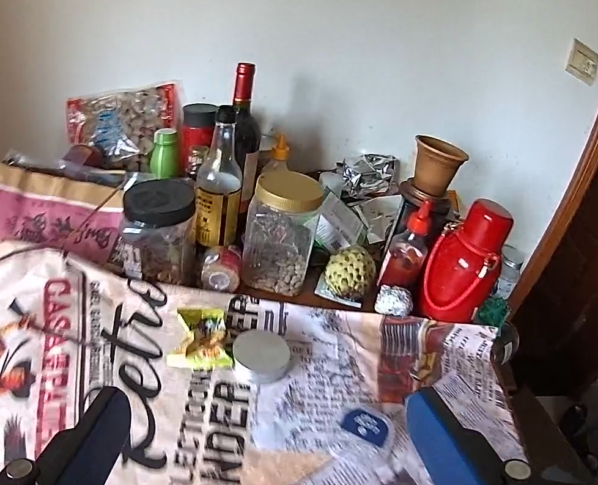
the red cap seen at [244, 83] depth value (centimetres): 52
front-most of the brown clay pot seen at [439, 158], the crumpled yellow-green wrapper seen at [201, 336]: crumpled yellow-green wrapper
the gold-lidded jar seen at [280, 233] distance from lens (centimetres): 49
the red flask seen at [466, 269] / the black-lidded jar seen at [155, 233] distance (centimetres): 40
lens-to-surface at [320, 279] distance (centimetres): 58
